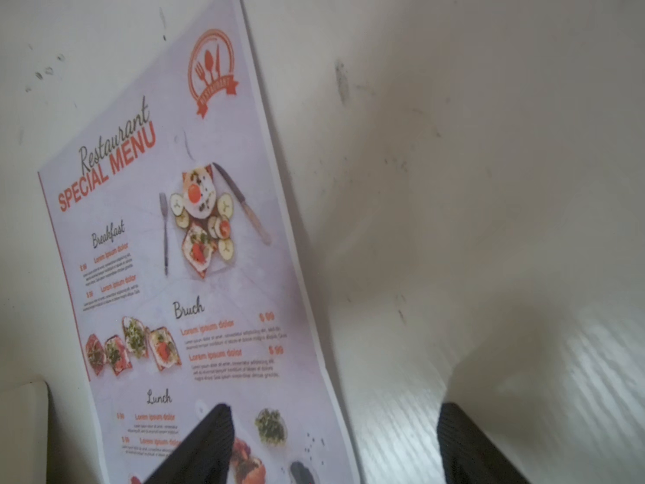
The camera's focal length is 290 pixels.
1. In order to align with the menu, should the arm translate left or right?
left
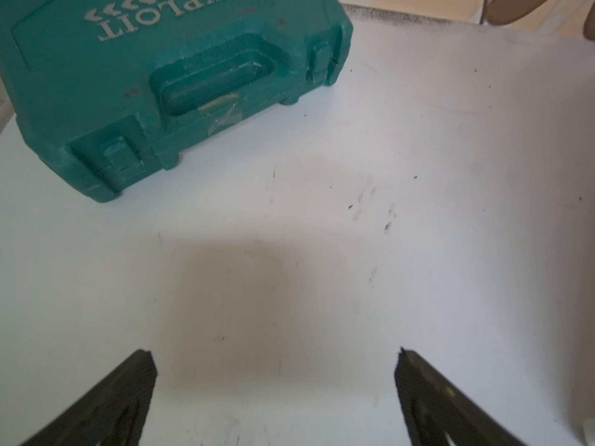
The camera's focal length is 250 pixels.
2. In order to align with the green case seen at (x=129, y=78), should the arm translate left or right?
left
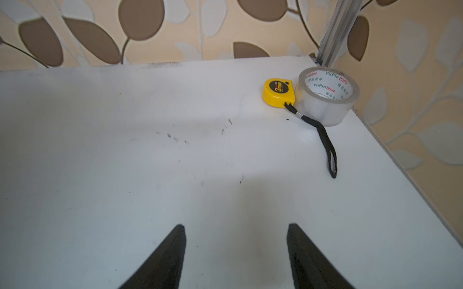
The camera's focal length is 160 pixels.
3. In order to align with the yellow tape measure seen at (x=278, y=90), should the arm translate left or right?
right
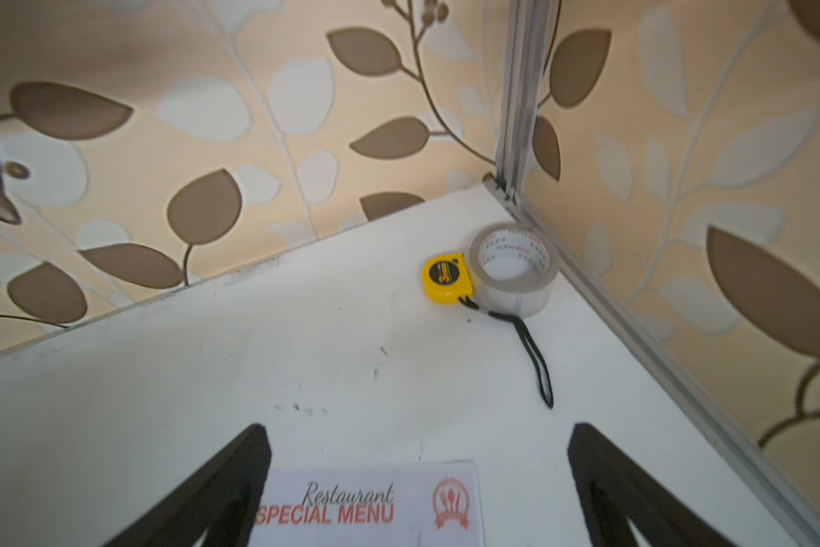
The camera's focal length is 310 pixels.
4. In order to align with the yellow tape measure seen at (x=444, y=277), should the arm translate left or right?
right
